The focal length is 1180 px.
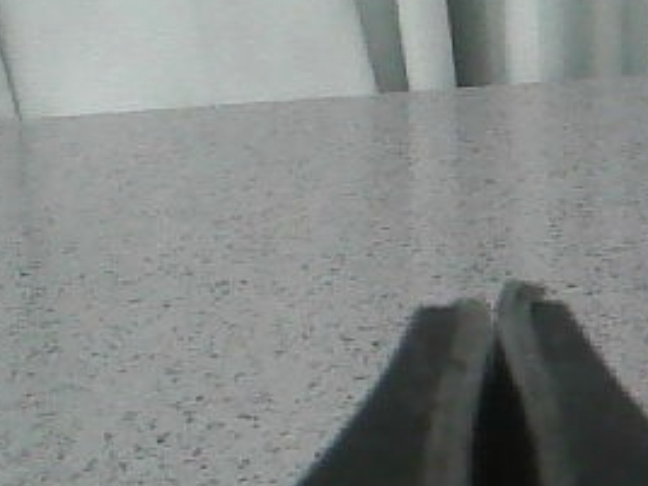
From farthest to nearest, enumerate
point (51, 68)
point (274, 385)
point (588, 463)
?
point (51, 68) → point (274, 385) → point (588, 463)

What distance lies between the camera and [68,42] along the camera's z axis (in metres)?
0.68

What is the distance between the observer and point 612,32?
2.214ft

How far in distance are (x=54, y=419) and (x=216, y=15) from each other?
34.8 centimetres

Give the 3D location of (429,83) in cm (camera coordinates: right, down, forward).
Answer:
(5.9, -9.1, 67.2)

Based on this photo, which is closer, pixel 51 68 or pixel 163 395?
pixel 163 395

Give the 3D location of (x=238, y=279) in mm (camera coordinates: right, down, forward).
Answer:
(-31, 13, 445)

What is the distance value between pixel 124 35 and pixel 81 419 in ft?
1.17

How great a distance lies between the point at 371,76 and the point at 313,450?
37.9cm

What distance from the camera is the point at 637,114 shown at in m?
0.58

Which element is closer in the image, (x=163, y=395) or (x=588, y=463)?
(x=588, y=463)

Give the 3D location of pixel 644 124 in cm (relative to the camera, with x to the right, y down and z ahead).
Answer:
(15.7, -5.7, 57.0)

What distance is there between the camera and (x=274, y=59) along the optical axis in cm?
67.2

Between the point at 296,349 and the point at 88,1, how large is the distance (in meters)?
0.35

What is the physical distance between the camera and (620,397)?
92 millimetres

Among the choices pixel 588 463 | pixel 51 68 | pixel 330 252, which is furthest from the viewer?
pixel 51 68

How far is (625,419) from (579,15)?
0.61 m

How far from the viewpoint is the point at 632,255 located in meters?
0.42

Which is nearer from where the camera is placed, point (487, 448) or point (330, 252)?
point (487, 448)

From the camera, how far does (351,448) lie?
8.7 cm

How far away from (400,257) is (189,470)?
0.14 meters

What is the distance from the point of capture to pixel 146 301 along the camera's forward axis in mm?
439

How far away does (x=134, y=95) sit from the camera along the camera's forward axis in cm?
68.9
